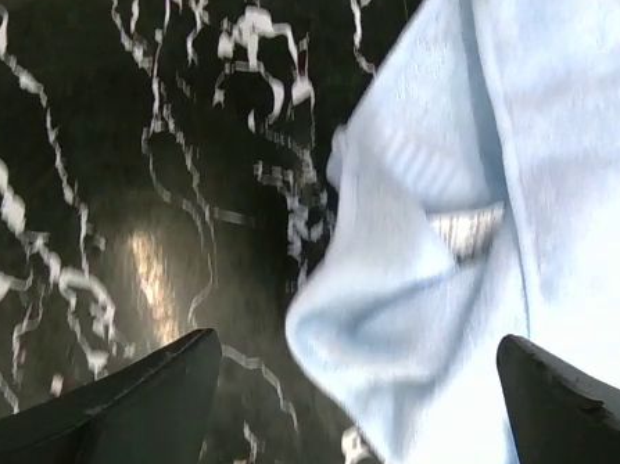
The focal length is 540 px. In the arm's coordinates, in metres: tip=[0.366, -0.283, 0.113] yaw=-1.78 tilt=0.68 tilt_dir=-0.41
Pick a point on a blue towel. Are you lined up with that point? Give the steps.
Blue towel: at (567, 168)
Spot straight below the gripper: (331, 293)
Gap right in the picture ≈ 0.096 m
Gap up in the picture ≈ 0.052 m
Picture right, in the arm's axes = (cos(yaw), sin(yaw)) = (cos(-1.78), sin(-1.78)) = (-0.208, -0.978)
Picture up, in the arm's axes = (-sin(yaw), cos(yaw)) = (0.978, -0.208)
Move = gap right · picture right + gap up · picture up = 0.096 · (-0.208, -0.978) + 0.052 · (0.978, -0.208) = (0.031, -0.105) m
New position = tip + move = (0.366, -0.283) + (0.031, -0.105) = (0.397, -0.388) m
Length of the move = √(0.031² + (-0.105)²) = 0.109 m
Lined up (within 0.02 m)? 0.109 ≥ 0.02, so no
